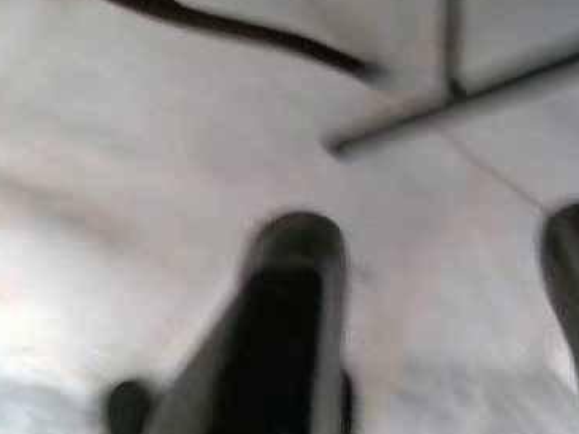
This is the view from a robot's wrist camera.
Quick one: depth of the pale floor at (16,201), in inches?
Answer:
Roughly 28 in.
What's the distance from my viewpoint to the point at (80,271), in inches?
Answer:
Somewhere near 27 in.
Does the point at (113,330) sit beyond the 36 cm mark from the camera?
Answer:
yes
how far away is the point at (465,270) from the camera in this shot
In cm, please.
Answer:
Approximately 65 cm.
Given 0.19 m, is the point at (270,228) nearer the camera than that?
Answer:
yes
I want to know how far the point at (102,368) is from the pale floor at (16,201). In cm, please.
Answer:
20 cm or so.
